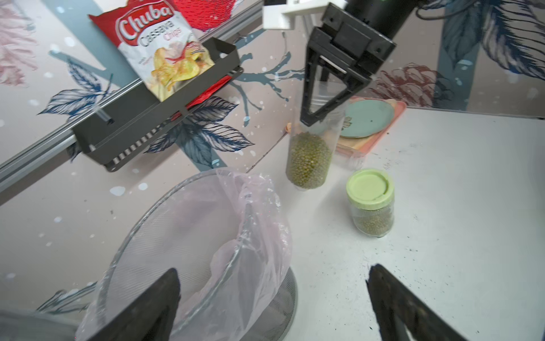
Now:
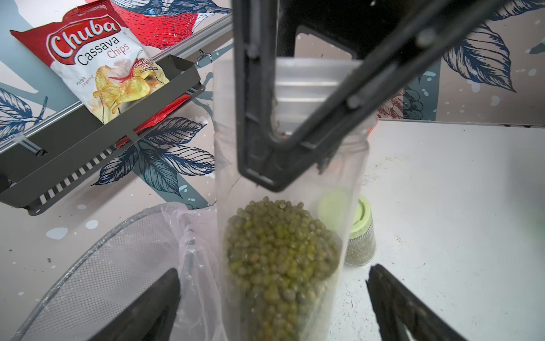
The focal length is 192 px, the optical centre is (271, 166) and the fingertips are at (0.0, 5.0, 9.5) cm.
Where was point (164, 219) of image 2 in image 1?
[218, 180]
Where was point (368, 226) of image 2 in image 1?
[390, 200]
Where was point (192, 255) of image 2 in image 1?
[251, 205]
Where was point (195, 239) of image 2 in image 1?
[251, 194]
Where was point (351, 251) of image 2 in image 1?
[371, 223]
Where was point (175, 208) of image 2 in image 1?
[230, 171]
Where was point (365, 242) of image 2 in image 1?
[385, 215]
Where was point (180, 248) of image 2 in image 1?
[239, 200]
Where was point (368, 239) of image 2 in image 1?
[387, 213]
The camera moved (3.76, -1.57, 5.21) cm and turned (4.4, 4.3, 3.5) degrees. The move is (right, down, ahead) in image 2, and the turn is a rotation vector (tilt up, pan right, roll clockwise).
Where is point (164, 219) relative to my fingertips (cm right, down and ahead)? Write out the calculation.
In image 1: (218, 180)
Lens distortion: small
Without the rotation = (218, 180) rotated by (-4.4, -4.3, -3.5) degrees = (203, 199)
Parallax in x = 203 - 164 = 39 px
Pixels from centre = 203 - 271 = -68 px
Depth = (focal length · move right - pixels from centre · move ahead) / parallax = (192 · 3.76 - (-68) · 5.21) / 39 = (721.92 - (-354.28)) / 39 = 1076.2 / 39 = 27.6 cm
Right of the camera ≈ -15.4 cm
Down from the camera ≈ 7.1 cm
From the fingertips = (right, down, depth) - fingertips = (-15.4, 7.1, 27.6) - (0.0, 5.0, 9.5) = (-15.4, 2.1, 18.1) cm
Would closing now pinch that exact spot? no
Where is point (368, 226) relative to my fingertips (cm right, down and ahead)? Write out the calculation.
In image 1: (390, 200)
Lens distortion: small, but non-square pixels can throw off triangulation
Depth ≈ 28.3 cm
Right of the camera ≈ 14.3 cm
Down from the camera ≈ 8.2 cm
From the fingertips = (right, down, depth) - fingertips = (14.3, 8.2, 28.3) - (0.0, 5.0, 9.5) = (14.3, 3.2, 18.8) cm
Would closing now pinch that exact spot? no
